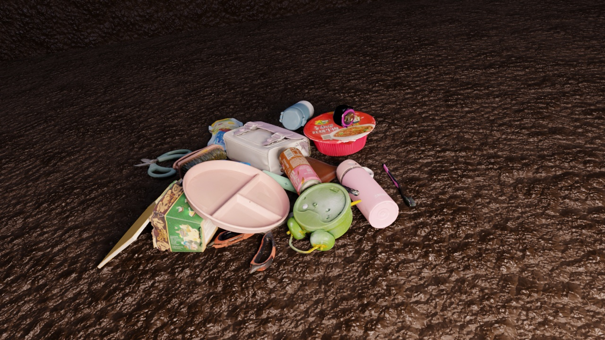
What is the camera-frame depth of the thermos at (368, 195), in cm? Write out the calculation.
Edges: (343, 160), (390, 224)
True size across the line of sight ≈ 17.1 cm
Size in pixels = √((390 - 343)² + (224 - 160)²) = 79 px
Focal length ≈ 430 px
Distance = focal length × true size / size in pixels = 430 × 17.1 / 79 = 93.1 cm
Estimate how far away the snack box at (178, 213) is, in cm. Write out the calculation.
Edges: (175, 181), (175, 252)
True size across the line of sight ≈ 14.7 cm
Size in pixels = 252 - 181 = 71 px
Distance = focal length × true size / size in pixels = 430 × 14.7 / 71 = 89.0 cm
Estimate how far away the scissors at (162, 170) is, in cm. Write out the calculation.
Edges: (134, 166), (191, 150)
True size across the line of sight ≈ 16.6 cm
Size in pixels = √((191 - 134)² + (166 - 150)²) = 59 px
Distance = focal length × true size / size in pixels = 430 × 16.6 / 59 = 121.0 cm
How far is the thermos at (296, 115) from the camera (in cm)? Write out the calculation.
Edges: (282, 124), (313, 106)
True size across the line of sight ≈ 10.3 cm
Size in pixels = √((313 - 282)² + (124 - 106)²) = 36 px
Distance = focal length × true size / size in pixels = 430 × 10.3 / 36 = 123.0 cm
